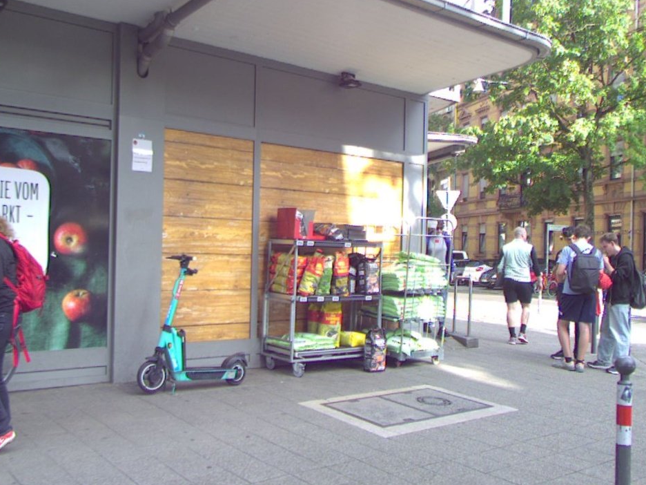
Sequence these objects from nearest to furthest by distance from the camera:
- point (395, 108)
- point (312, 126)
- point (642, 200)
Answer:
1. point (312, 126)
2. point (395, 108)
3. point (642, 200)

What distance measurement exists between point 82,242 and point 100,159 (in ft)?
2.58

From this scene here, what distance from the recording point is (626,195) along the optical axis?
36.3 m

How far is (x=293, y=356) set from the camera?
7.27 meters

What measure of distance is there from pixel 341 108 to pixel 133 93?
2.83 m

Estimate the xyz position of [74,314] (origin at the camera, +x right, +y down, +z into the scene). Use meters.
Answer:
(-2.34, 0.65, 6.20)

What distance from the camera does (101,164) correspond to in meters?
6.34

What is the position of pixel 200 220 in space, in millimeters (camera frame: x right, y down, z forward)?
(-1302, -228, 7140)

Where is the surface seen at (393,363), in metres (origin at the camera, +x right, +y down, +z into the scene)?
(0.81, 1.38, 8.23)

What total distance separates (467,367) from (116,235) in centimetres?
437

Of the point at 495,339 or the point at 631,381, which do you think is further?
the point at 495,339

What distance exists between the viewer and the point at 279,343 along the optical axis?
7.52 m

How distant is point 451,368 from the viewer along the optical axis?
820cm

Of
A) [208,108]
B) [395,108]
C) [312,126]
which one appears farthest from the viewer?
[395,108]

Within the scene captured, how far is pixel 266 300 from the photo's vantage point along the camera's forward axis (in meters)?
7.64

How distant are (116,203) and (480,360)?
4.99 metres

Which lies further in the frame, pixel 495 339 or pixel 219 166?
pixel 495 339

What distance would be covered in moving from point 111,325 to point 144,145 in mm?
1725

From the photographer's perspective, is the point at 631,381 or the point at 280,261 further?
the point at 631,381

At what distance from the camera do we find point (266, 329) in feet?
25.0

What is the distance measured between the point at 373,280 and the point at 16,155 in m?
4.04

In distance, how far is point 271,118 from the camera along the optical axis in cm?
776

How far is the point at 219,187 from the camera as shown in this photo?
23.9 feet
